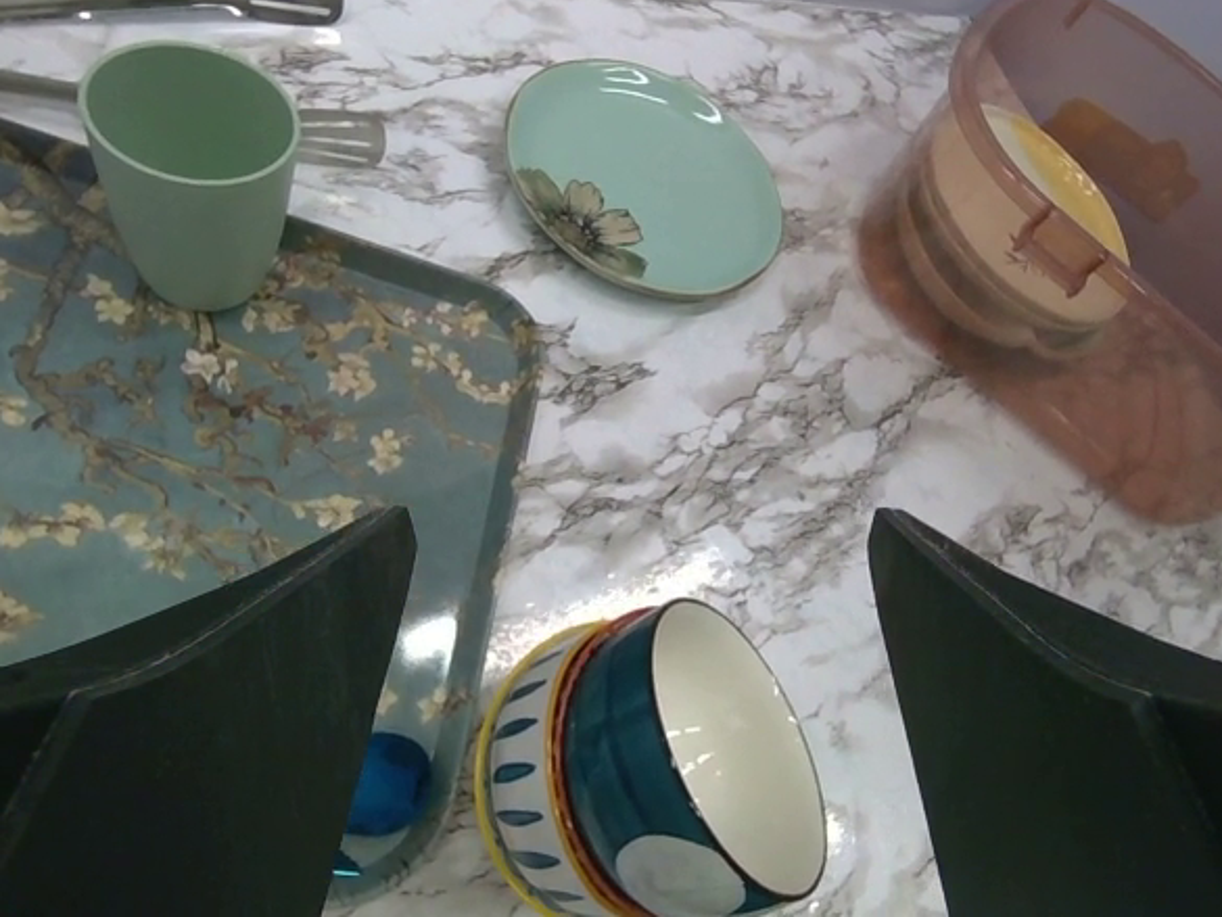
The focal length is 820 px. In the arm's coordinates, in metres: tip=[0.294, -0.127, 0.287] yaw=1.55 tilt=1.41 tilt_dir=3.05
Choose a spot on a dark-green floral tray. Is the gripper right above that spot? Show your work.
Dark-green floral tray: pixel (178, 445)
Where the gripper would land: (426, 742)
Gap right in the image ≈ -0.128 m
Gap up in the image ≈ 0.118 m
Image right, in the arm's axes = (cos(yaw), sin(yaw)) = (cos(1.55), sin(1.55)) = (0.021, 1.000)
Image up, in the arm's axes = (-sin(yaw), cos(yaw)) = (-1.000, 0.021)
Move = gap right · image right + gap up · image up = -0.128 · (0.021, 1.000) + 0.118 · (-1.000, 0.021) = (-0.121, -0.126) m
Target = tip + move = (0.294, -0.127) + (-0.121, -0.126) = (0.173, -0.253) m
Distance to move = √((-0.121)² + (-0.126)²) = 0.175 m
Lined up (within 0.02 m)? 0.175 ≥ 0.02, so no
